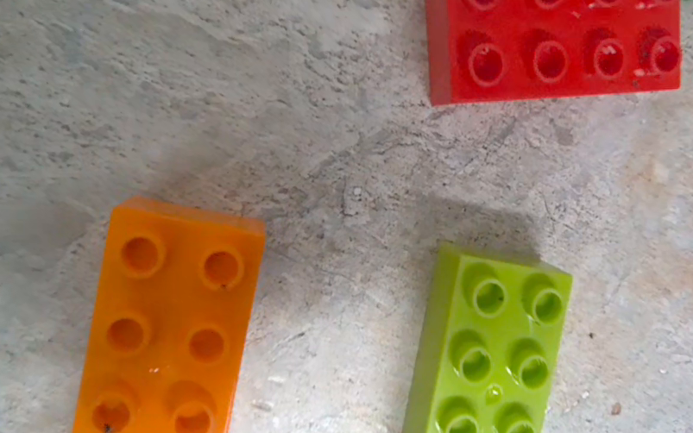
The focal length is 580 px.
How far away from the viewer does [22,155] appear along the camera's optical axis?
0.140 metres

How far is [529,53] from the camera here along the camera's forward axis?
0.127 metres

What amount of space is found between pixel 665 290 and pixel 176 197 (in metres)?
0.138

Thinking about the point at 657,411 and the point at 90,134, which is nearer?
the point at 90,134

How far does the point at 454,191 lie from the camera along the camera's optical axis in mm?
152

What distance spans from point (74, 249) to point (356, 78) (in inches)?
2.94

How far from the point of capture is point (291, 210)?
0.485ft

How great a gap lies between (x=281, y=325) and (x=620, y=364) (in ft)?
0.325

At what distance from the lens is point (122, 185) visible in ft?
0.470

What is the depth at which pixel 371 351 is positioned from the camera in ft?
0.509

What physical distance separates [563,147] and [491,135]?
0.071ft

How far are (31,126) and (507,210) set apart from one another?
4.51 inches

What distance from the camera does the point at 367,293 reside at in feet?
0.502

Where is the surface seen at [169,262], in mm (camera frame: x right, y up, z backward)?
(-35, -9, -128)

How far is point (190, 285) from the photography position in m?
0.129

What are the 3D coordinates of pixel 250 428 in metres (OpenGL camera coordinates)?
(-0.022, -0.049, -0.154)

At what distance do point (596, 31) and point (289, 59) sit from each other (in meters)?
0.074

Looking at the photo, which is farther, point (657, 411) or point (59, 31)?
point (657, 411)

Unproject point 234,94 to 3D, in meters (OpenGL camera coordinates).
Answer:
(-0.026, 0.027, -0.143)

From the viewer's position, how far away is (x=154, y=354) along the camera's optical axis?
131 mm

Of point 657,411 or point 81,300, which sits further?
point 657,411
